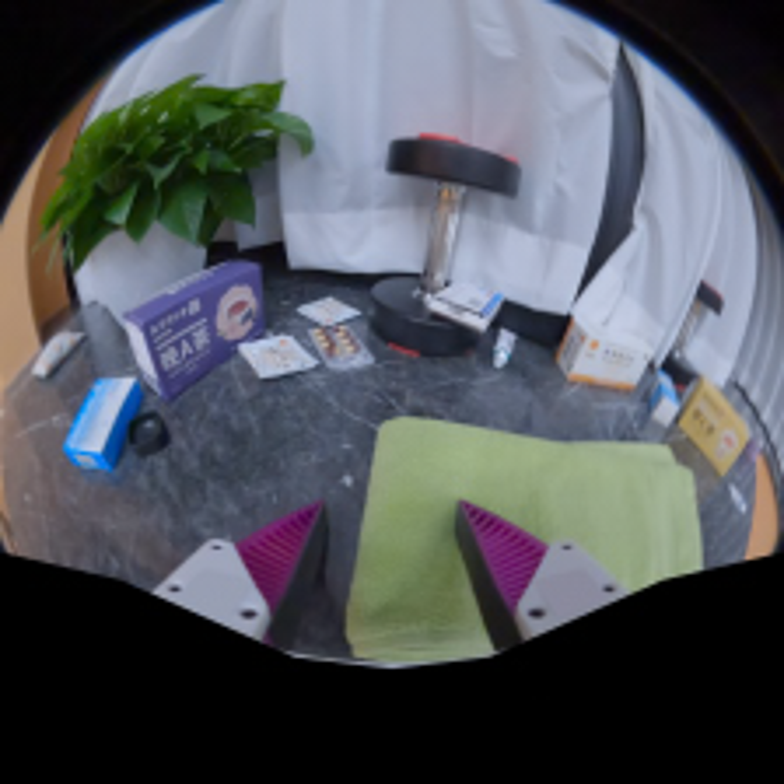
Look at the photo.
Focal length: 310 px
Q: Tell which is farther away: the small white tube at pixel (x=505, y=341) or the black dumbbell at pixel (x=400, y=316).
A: small white tube
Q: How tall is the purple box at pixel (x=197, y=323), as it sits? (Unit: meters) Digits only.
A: 0.095
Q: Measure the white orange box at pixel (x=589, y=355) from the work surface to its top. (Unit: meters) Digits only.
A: 0.076
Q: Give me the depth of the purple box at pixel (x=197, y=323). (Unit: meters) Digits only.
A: 0.270
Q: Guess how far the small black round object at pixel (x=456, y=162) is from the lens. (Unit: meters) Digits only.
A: 0.234
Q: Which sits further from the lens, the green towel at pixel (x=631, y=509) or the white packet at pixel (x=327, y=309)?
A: white packet
